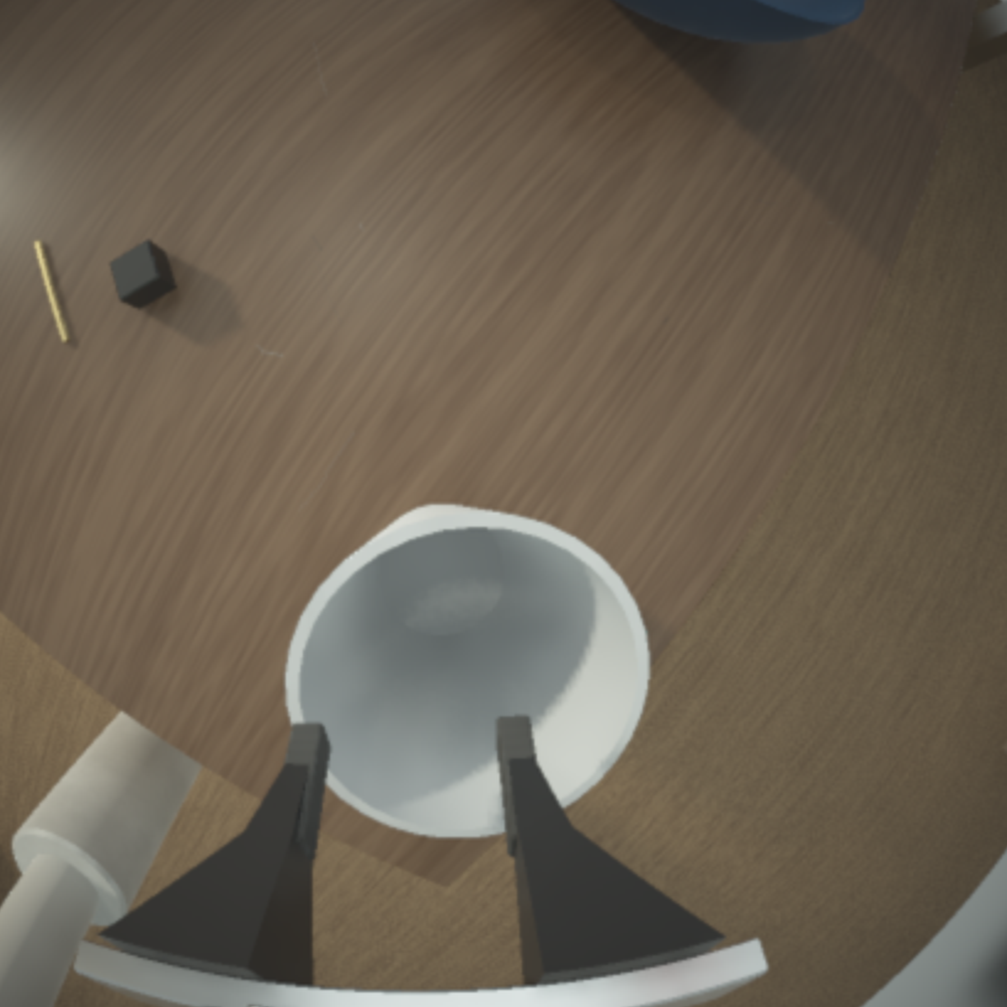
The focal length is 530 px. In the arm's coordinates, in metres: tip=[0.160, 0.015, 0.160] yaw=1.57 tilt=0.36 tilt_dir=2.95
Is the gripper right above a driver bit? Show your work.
Driver bit: at (52, 291)
Where the gripper would land: (407, 574)
Gap right in the picture ≈ -0.162 m
Gap up in the picture ≈ 0.146 m
Picture right, in the arm's axes = (cos(yaw), sin(yaw)) = (cos(1.57), sin(1.57)) = (0.001, 1.000)
Picture up, in the arm's axes = (-sin(yaw), cos(yaw)) = (-1.000, 0.001)
Move = gap right × picture right + gap up × picture up = -0.162 × (0.001, 1.000) + 0.146 × (-1.000, 0.001) = (-0.146, -0.162) m
Target = tip + move = (0.160, 0.015) + (-0.146, -0.162) = (0.014, -0.147) m
Length of the move = √((-0.146)² + (-0.162)²) = 0.218 m
Lined up (within 0.02 m)? 0.218 ≥ 0.02, so no
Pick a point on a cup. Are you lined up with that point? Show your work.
Cup: at (466, 665)
Where the gripper would land: (407, 574)
Gap right in the picture ≈ 0.021 m
Gap up in the picture ≈ -0.030 m
Picture right, in the arm's axes = (cos(yaw), sin(yaw)) = (cos(1.57), sin(1.57)) = (0.001, 1.000)
Picture up, in the arm's axes = (-sin(yaw), cos(yaw)) = (-1.000, 0.001)
Move = gap right × picture right + gap up × picture up = 0.021 × (0.001, 1.000) + (-0.030) × (-1.000, 0.001) = (0.030, 0.021) m
Target = tip + move = (0.160, 0.015) + (0.030, 0.021) = (0.190, 0.036) m
Length of the move = √(0.030² + 0.021²) = 0.037 m
Lined up (within 0.02 m)? 0.037 ≥ 0.02, so no
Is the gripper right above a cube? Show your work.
Cube: at (144, 274)
Where the gripper would land: (407, 574)
Gap right in the picture ≈ -0.101 m
Gap up in the picture ≈ 0.134 m
Picture right, in the arm's axes = (cos(yaw), sin(yaw)) = (cos(1.57), sin(1.57)) = (0.001, 1.000)
Picture up, in the arm's axes = (-sin(yaw), cos(yaw)) = (-1.000, 0.001)
Move = gap right × picture right + gap up × picture up = -0.101 × (0.001, 1.000) + 0.134 × (-1.000, 0.001) = (-0.134, -0.101) m
Target = tip + move = (0.160, 0.015) + (-0.134, -0.101) = (0.026, -0.086) m
Length of the move = √((-0.134)² + (-0.101)²) = 0.168 m
Lined up (within 0.02 m)? 0.168 ≥ 0.02, so no
